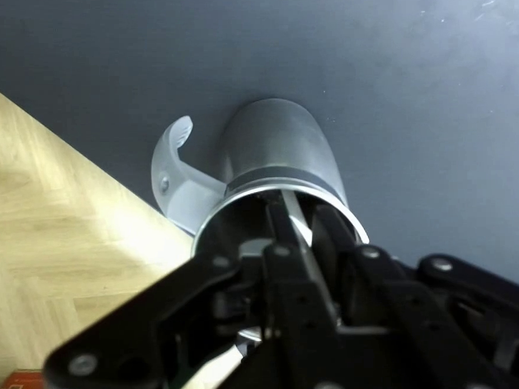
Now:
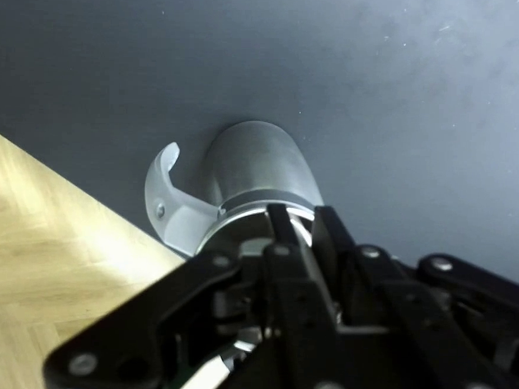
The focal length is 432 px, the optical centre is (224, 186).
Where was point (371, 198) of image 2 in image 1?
[396, 186]
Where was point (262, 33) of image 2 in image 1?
[288, 4]
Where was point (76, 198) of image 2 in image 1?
[97, 176]
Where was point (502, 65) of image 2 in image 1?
out of view
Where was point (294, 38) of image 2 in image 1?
[322, 10]
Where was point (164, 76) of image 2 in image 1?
[183, 47]
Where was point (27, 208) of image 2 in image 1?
[49, 184]
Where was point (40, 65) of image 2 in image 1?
[57, 32]
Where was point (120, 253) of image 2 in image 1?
[138, 233]
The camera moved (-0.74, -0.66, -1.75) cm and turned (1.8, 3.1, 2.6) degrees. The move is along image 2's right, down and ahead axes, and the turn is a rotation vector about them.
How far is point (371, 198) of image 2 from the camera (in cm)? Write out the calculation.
Same point in image 1: (396, 186)
Lens distortion: small
With the camera's turn undone = (396, 186) rotated by (-1.8, -3.1, -2.6) degrees = (370, 192)
Parallax in y = 192 - 198 = -6 px, too small to triangulate
Estimated depth: about 44.9 cm
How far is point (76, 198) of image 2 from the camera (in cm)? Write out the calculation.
Same point in image 1: (97, 176)
Lens distortion: small
With the camera's turn undone = (97, 176) rotated by (-1.8, -3.1, -2.6) degrees = (71, 196)
Parallax in x = 71 - 76 = -5 px, too small to triangulate
Estimated depth: about 124.8 cm
